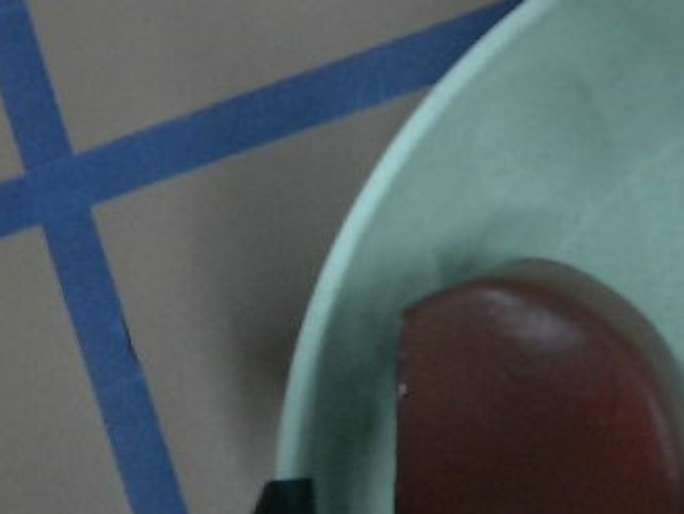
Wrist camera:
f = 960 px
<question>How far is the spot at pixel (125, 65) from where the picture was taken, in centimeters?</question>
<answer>18.1 centimeters</answer>
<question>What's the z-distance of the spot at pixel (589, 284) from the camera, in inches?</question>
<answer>5.9 inches</answer>
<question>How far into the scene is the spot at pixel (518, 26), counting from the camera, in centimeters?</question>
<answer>14.3 centimeters</answer>
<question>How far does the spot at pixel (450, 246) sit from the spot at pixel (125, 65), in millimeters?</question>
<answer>70 millimeters</answer>
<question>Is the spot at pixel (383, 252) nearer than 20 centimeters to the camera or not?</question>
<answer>yes</answer>
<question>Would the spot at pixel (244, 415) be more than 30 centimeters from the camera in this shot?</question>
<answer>no</answer>
